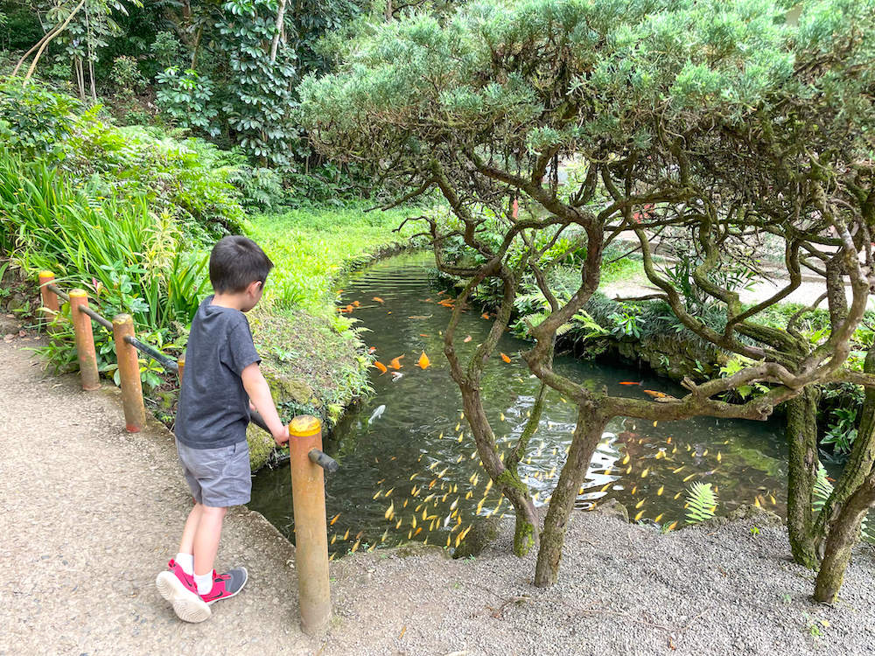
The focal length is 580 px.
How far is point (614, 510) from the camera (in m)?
3.914
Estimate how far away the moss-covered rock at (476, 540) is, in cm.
357.8
